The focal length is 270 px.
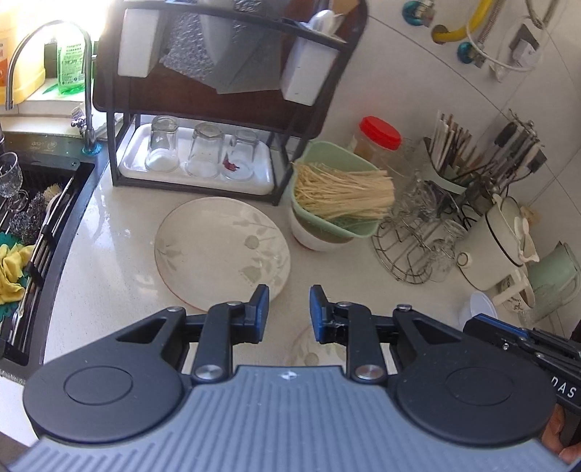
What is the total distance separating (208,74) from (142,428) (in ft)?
1.167

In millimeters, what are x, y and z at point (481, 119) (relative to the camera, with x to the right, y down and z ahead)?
(490, -283, 532)

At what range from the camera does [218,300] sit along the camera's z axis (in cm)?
33.0

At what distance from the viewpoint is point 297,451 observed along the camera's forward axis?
0.121ft

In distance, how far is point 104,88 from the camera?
1.017 ft

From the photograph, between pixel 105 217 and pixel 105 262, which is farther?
pixel 105 217

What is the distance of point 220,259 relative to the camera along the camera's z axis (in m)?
0.368

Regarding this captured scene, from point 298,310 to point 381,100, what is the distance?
17.10 inches

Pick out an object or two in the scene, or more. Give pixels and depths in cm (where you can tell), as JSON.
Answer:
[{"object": "sink", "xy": [40, 218]}, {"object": "white bowl", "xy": [312, 236], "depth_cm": 37.7}, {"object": "black dish rack", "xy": [196, 120], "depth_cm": 40.3}]

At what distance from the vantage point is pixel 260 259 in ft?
1.275

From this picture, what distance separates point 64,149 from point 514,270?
1005 millimetres

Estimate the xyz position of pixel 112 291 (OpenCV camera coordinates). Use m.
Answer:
(-0.224, 0.077, 0.281)

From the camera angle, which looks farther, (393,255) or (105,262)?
(393,255)

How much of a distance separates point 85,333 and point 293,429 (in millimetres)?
321

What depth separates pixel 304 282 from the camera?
1.317 ft

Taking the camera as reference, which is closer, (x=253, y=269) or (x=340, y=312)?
(x=340, y=312)

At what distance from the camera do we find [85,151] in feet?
1.255

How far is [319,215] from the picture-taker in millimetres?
378
